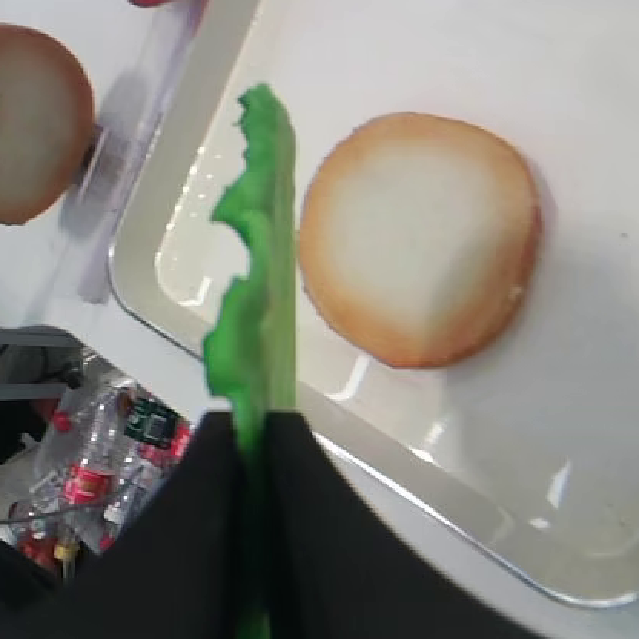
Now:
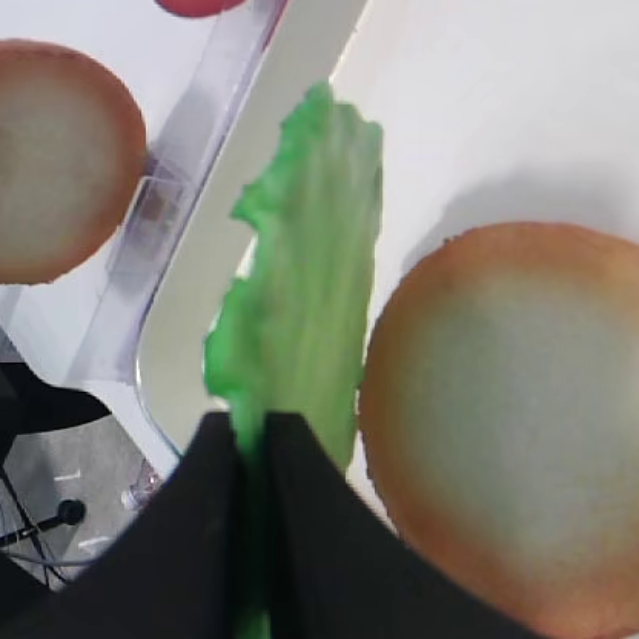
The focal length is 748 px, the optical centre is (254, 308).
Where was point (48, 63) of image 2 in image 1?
[30, 41]
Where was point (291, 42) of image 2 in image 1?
[216, 25]
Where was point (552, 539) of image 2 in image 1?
[426, 305]
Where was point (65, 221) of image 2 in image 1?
[35, 171]
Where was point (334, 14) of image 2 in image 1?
[244, 7]
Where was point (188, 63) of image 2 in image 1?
[122, 53]
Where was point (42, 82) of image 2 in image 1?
[25, 55]
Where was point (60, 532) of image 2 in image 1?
out of view
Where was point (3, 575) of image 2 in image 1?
out of view
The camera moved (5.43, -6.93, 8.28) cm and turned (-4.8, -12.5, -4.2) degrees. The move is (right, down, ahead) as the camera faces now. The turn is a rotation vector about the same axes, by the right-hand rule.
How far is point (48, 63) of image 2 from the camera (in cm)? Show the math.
Same point in image 1: (30, 41)
Lens distortion: small
Corrected for the turn = (30, 41) rotated by (4.8, 12.5, 4.2) degrees = (217, -30)
Disparity in x = 217 - 48 = 169 px
Pixels from centre = 217 - 254 = -37 px
Depth = (focal length × move right - pixels from centre × move ahead) / disparity = (748 × 5.43 - (-37) × 8.28) / 169 = (4061.64 - (-306.36)) / 169 = 4368 / 169 = 25.8 cm
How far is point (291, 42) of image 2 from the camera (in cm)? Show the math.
Same point in image 1: (216, 25)
Lens distortion: small
Corrected for the turn = (216, 25) rotated by (4.8, 12.5, 4.2) degrees = (407, -51)
Disparity in x = 407 - 291 = 116 px
Pixels from centre = 407 - 254 = 153 px
Depth = (focal length × move right - pixels from centre × move ahead) / disparity = (748 × 5.43 - 153 × 8.28) / 116 = (4061.64 - 1266.84) / 116 = 2794.8 / 116 = 24.1 cm
